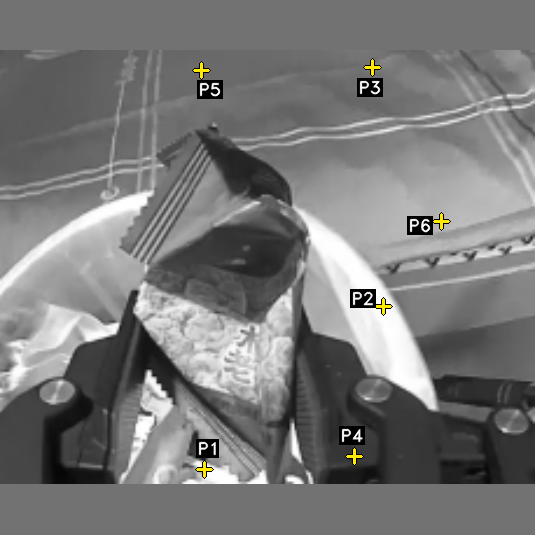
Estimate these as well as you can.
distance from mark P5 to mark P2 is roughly 15.8 inches
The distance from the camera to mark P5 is 19.8 inches.
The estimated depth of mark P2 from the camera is 8.6 inches.
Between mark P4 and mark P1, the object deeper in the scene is mark P1.
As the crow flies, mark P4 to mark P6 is 12.1 inches.
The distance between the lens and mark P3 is 18.0 inches.
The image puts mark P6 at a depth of 13.7 inches.
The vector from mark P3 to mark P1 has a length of 16.4 inches.
